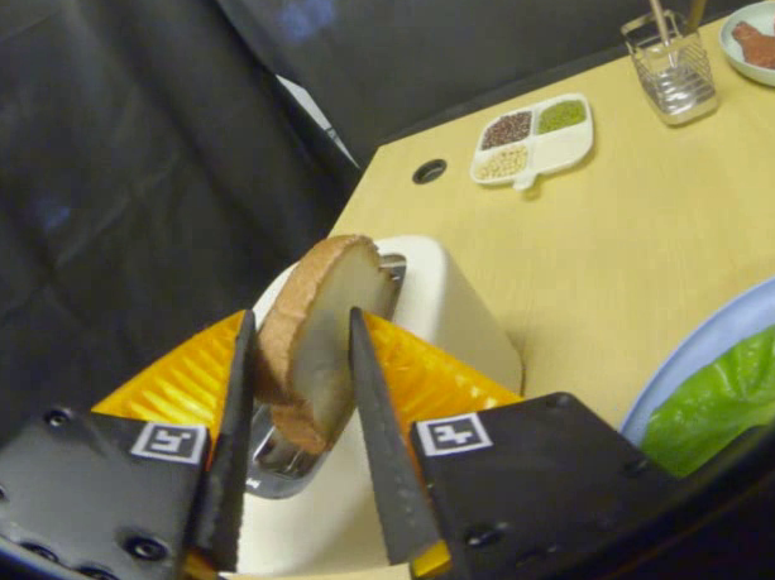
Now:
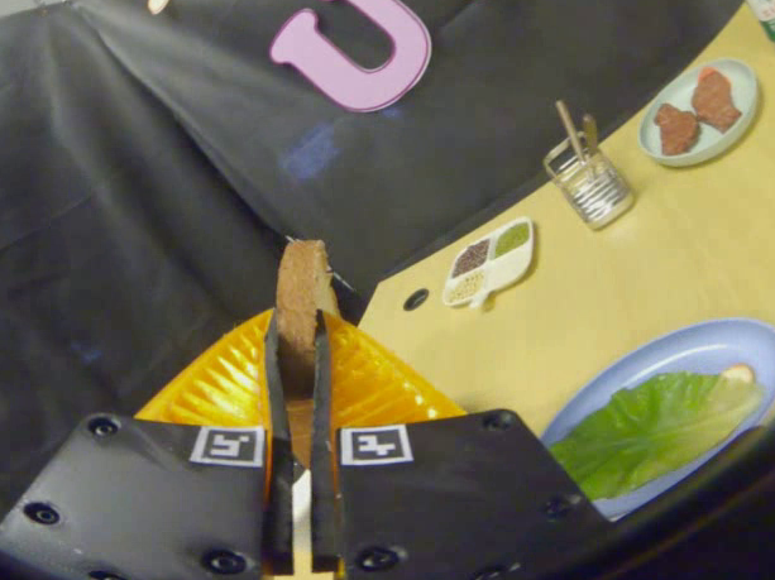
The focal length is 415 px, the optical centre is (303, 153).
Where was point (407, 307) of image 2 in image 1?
[418, 179]
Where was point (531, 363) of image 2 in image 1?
[594, 273]
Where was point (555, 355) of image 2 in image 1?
[626, 268]
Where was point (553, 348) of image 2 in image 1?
[622, 257]
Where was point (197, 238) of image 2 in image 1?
[175, 71]
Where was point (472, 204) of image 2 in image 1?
[500, 76]
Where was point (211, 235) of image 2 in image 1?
[192, 70]
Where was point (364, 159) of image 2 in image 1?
[386, 3]
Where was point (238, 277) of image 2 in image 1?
[218, 118]
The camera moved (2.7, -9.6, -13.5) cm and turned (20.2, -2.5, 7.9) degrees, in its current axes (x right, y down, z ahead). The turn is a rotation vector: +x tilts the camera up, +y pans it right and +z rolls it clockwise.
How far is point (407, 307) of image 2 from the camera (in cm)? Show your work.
Same point in image 1: (418, 179)
Lens distortion: too large to triangulate
Depth ≈ 71.6 cm
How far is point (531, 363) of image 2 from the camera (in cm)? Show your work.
Same point in image 1: (594, 273)
Lens distortion: too large to triangulate
Depth ≈ 34.6 cm
